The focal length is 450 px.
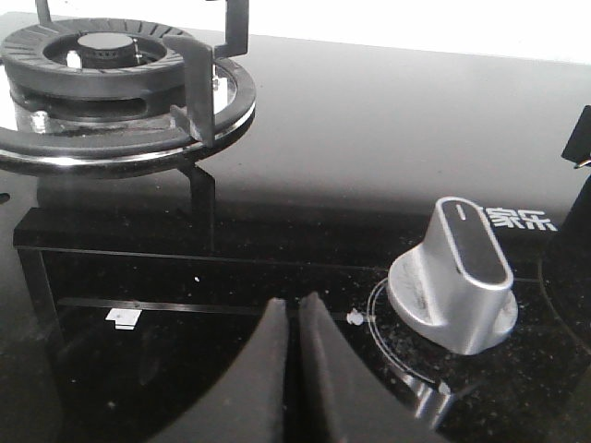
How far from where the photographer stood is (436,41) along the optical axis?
0.572m

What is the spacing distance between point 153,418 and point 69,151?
15.5 centimetres

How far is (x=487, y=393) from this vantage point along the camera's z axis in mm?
151

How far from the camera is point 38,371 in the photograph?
0.144 metres

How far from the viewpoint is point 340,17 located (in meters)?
0.560

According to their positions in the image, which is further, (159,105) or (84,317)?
(159,105)

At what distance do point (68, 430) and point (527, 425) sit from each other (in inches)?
5.38

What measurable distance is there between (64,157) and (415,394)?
20.1 cm

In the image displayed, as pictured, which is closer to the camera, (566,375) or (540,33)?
(566,375)

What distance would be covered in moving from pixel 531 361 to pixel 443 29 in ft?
1.618

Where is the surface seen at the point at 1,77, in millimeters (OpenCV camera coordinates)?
(-189, -80, 295)

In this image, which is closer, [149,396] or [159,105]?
[149,396]

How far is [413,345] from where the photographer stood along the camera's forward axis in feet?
0.534

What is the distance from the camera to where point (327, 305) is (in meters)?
0.174

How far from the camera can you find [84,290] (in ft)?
0.573

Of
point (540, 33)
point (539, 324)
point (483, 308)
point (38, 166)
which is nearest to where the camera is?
point (483, 308)

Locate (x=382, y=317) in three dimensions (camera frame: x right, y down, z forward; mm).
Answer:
(33, 43, 172)

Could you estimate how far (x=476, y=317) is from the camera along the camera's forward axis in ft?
0.464

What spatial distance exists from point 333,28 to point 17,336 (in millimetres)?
504

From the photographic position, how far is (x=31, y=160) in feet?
0.779

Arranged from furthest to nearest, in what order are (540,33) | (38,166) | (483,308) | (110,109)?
(540,33)
(110,109)
(38,166)
(483,308)

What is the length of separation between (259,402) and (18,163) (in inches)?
9.00

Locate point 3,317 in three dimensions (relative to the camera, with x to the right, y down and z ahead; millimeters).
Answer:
(-103, 40, 161)
